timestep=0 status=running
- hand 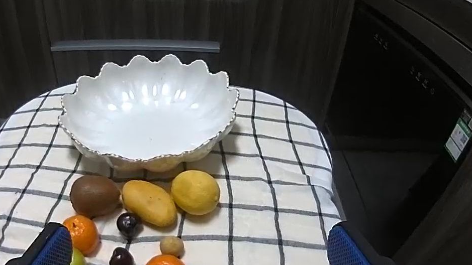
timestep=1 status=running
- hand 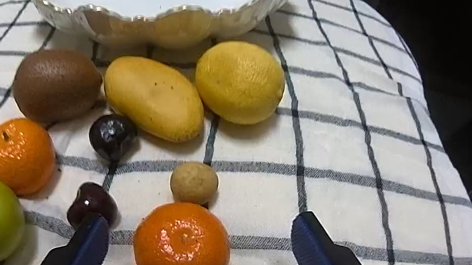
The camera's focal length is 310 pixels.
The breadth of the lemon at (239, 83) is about 0.061 m.
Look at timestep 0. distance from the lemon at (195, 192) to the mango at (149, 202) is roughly 0.056 m
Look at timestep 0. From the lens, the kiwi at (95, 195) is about 0.356 m away.
